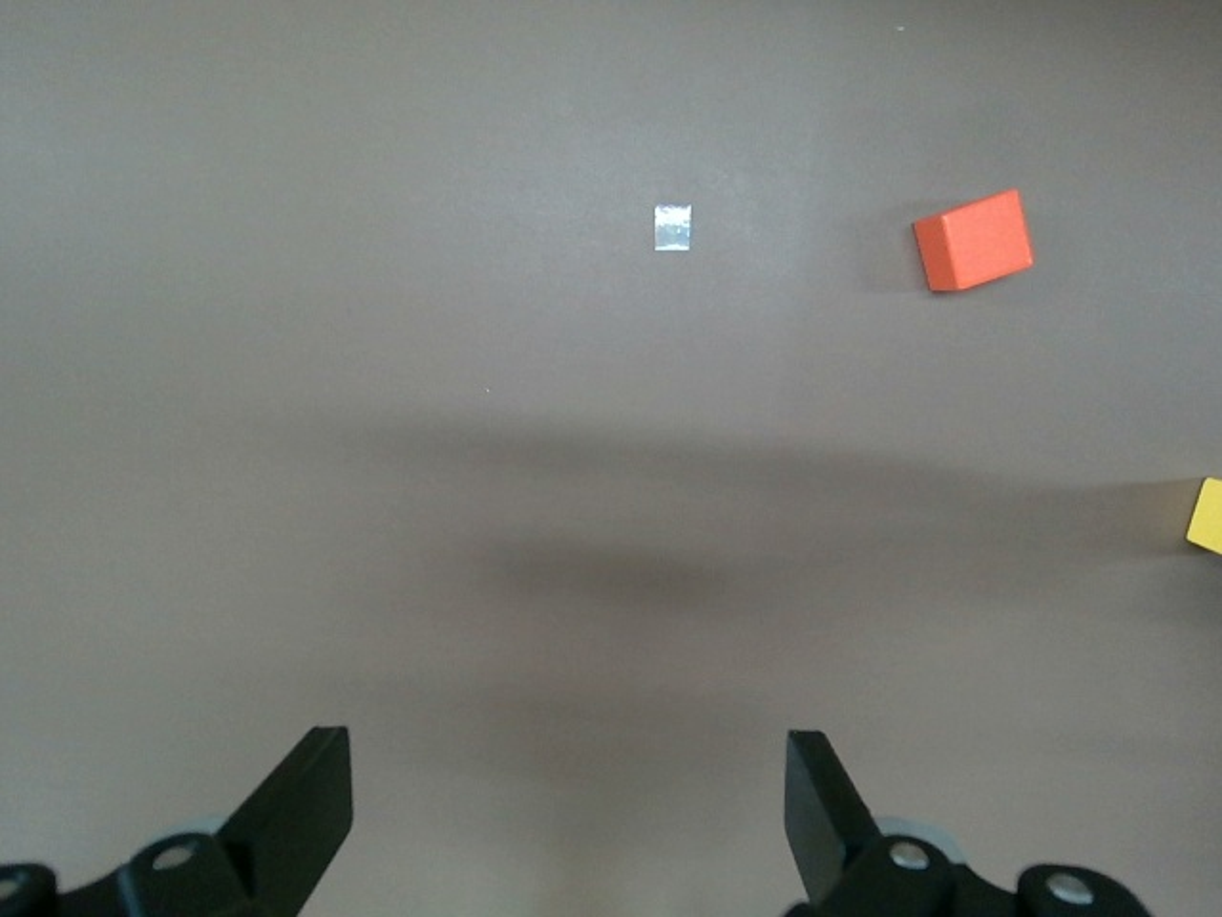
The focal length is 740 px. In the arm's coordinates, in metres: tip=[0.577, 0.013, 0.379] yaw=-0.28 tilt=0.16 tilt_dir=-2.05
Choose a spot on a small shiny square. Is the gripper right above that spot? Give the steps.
Small shiny square: pixel (673, 218)
Where the gripper would land: (617, 425)
Offset right in the image ~ 0.040 m
Offset up in the image ~ 0.143 m
Image right, in the arm's axes = (cos(yaw), sin(yaw)) = (cos(-0.28), sin(-0.28)) = (0.961, -0.276)
Image up, in the arm's axes = (-sin(yaw), cos(yaw)) = (0.276, 0.961)
Move = offset right * image right + offset up * image up = 0.040 * (0.961, -0.276) + 0.143 * (0.276, 0.961) = (0.078, 0.126) m
Target = tip + move = (0.577, 0.013) + (0.078, 0.126) = (0.655, 0.139) m
Distance to move = sqrt(0.078**2 + 0.126**2) = 0.148 m
Lined up (within 0.02 m)? 0.148 >= 0.02, so no
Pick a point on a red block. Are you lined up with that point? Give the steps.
Red block: pixel (974, 243)
Where the gripper would land: (617, 425)
Offset right in the image ~ 0.227 m
Offset up in the image ~ 0.119 m
Image right, in the arm's axes = (cos(yaw), sin(yaw)) = (cos(-0.28), sin(-0.28)) = (0.961, -0.276)
Image up, in the arm's axes = (-sin(yaw), cos(yaw)) = (0.276, 0.961)
Move = offset right * image right + offset up * image up = 0.227 * (0.961, -0.276) + 0.119 * (0.276, 0.961) = (0.251, 0.052) m
Target = tip + move = (0.577, 0.013) + (0.251, 0.052) = (0.828, 0.065) m
Distance to move = sqrt(0.251**2 + 0.052**2) = 0.256 m
Lined up (within 0.02 m)? 0.256 >= 0.02, so no
